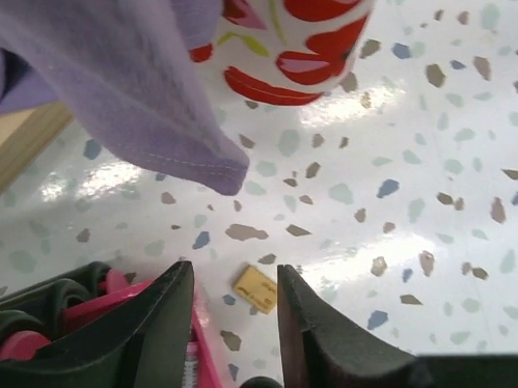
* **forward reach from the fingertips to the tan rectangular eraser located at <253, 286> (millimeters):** 69
